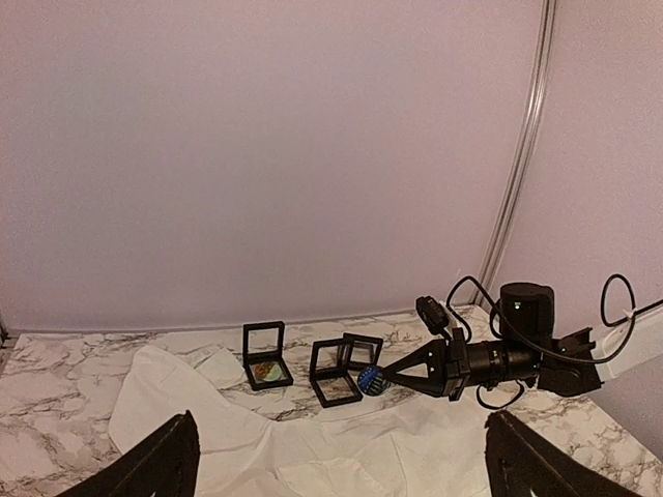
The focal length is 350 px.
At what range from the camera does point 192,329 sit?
2.101ft

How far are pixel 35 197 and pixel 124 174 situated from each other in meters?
0.175

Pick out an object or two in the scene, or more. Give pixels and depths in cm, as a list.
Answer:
- empty black box (337,375): 58.4 cm
- blue brooch (371,379): 42.5 cm

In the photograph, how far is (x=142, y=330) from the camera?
58.7cm

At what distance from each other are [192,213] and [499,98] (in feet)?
2.386

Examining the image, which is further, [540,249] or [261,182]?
[540,249]

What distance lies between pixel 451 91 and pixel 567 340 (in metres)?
0.547

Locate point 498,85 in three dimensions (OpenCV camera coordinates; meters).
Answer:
(0.382, -0.404, 0.707)

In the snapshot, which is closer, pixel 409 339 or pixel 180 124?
pixel 180 124

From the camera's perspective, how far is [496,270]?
0.923 meters

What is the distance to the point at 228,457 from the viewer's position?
373mm

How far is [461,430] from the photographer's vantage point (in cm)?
49.5

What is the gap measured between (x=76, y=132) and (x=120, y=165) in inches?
3.88

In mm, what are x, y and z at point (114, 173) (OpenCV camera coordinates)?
(-368, -134, 483)

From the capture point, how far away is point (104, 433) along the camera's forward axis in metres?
0.364

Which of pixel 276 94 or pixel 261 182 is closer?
pixel 276 94

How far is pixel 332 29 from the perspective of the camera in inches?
20.58

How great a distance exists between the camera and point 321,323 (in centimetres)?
73.2
